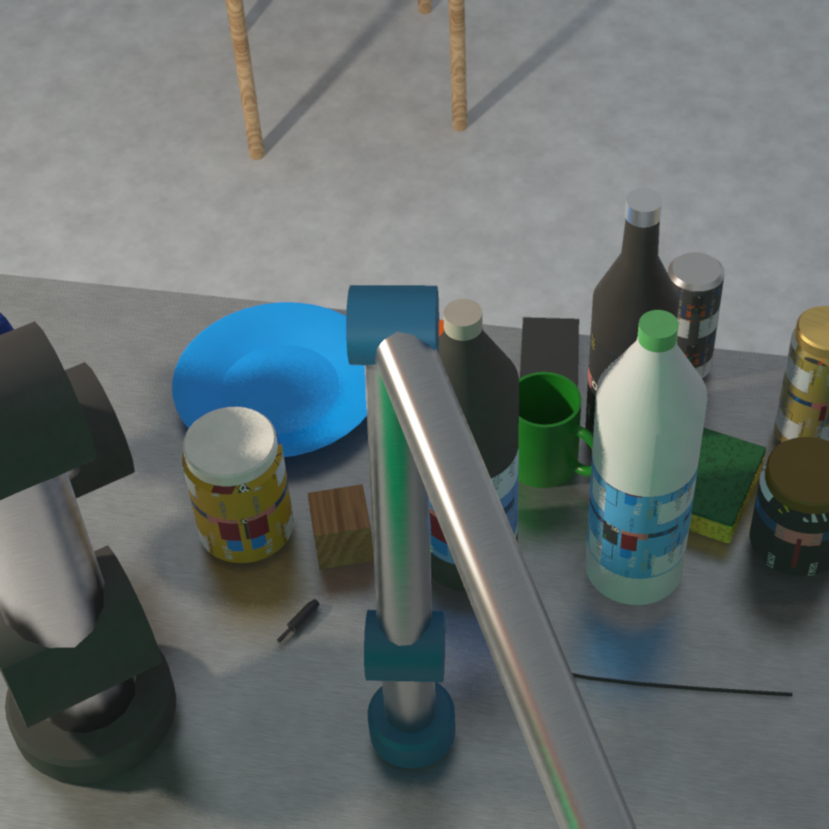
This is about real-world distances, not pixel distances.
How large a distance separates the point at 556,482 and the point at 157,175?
1615 millimetres

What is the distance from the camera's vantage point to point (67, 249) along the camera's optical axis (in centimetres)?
279.9

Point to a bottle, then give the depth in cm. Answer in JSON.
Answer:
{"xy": [644, 466], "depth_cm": 127.7}

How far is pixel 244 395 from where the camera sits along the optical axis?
1603 millimetres

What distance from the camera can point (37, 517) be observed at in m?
1.13

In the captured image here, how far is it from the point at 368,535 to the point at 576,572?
0.19 m

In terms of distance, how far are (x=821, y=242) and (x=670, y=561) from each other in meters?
1.49

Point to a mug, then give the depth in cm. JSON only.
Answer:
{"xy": [550, 443], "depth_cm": 146.5}

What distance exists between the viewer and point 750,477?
1.47m

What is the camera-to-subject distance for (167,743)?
4.429 ft

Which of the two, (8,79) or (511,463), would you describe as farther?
(8,79)

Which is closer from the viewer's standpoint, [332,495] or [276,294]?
[332,495]

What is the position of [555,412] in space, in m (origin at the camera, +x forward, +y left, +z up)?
(1.527, -0.134, 0.002)

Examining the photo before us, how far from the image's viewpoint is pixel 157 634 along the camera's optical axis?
1.42 metres

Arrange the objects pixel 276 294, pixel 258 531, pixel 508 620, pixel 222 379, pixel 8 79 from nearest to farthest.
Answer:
pixel 508 620 < pixel 258 531 < pixel 222 379 < pixel 276 294 < pixel 8 79

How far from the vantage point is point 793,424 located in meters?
1.50

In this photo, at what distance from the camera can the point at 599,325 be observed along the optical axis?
1.41 meters

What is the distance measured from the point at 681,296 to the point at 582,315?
1.13m

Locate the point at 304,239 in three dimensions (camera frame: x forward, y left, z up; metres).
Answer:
(2.790, 0.192, 0.304)
